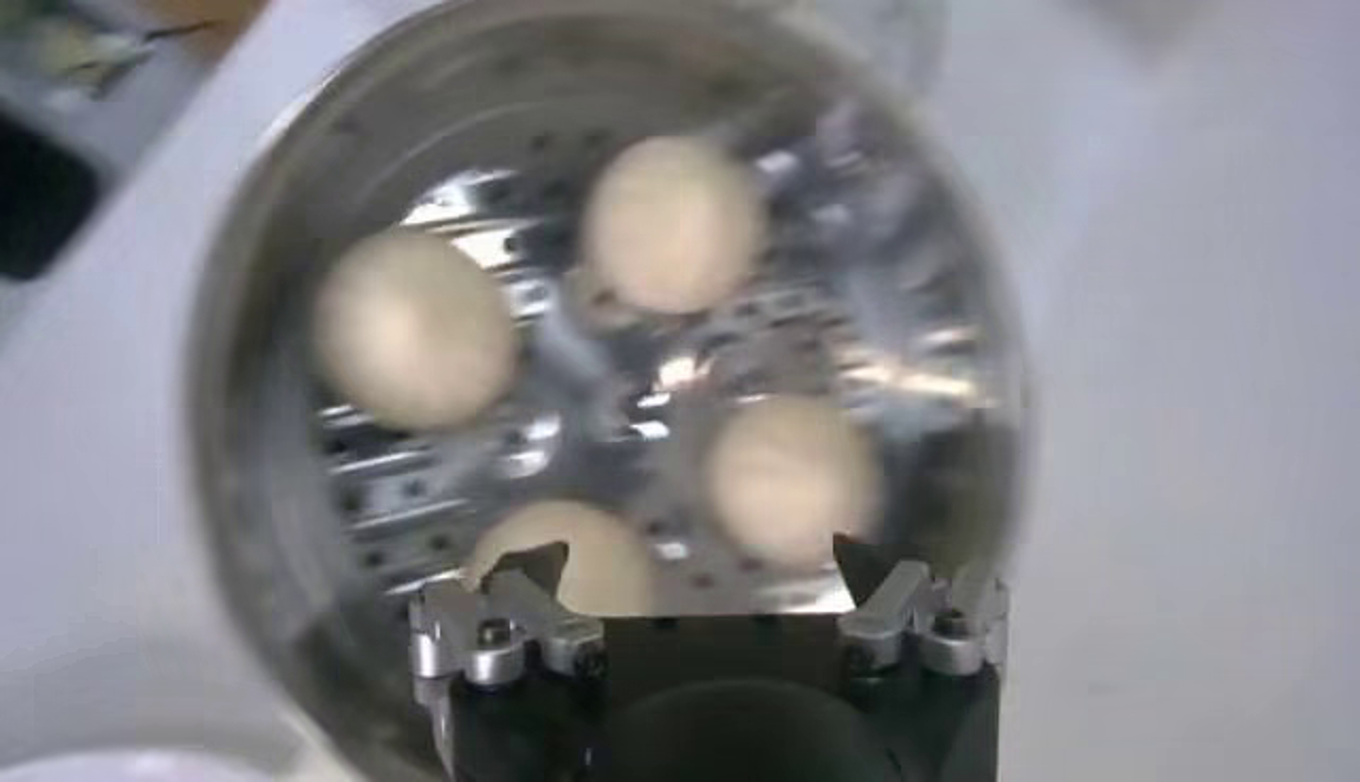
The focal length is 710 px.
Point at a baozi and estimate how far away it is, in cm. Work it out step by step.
Pixel: (674, 222)
Endpoints: (609, 290), (736, 163)
Size in pixels = sqrt((736 - 609)^2 + (290 - 163)^2) = 180 px
Actual size ≈ 7.4 cm
Depth = focal length * actual size / size in pixels = 710 * 7.4 / 180 = 29.2 cm
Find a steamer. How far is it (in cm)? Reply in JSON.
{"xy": [234, 319], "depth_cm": 21.4}
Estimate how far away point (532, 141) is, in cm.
30.9
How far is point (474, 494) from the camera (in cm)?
28.4
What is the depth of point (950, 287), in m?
0.294
